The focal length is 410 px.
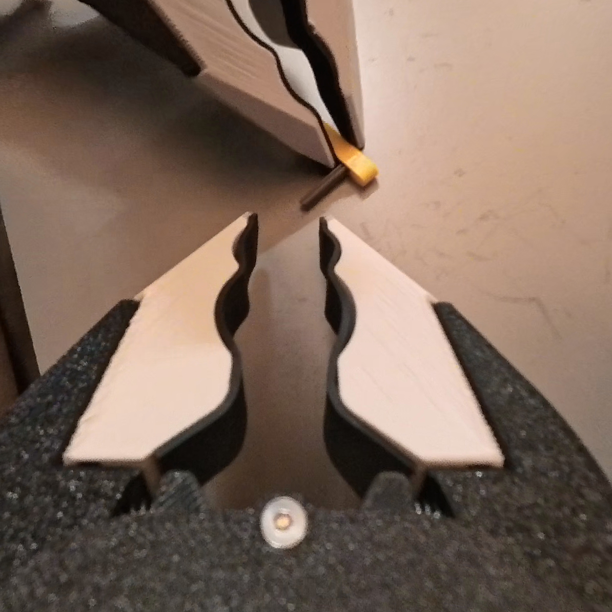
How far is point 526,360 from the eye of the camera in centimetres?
14.7

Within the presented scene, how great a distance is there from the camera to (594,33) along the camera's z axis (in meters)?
0.167

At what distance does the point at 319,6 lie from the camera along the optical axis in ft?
0.423

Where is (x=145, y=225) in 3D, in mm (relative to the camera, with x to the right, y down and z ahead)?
(-71, -37, 176)

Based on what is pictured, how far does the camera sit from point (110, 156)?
0.186 metres

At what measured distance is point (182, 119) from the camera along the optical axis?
0.185 meters

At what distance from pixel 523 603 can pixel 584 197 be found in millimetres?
151

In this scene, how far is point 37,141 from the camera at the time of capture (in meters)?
0.193

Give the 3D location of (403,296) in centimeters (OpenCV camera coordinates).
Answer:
(2.3, -0.3, 9.8)

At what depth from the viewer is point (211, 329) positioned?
88mm

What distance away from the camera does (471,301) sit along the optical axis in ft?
0.501

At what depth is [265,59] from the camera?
12.9 centimetres

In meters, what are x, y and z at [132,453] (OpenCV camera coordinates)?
(-0.027, 0.022, 0.066)
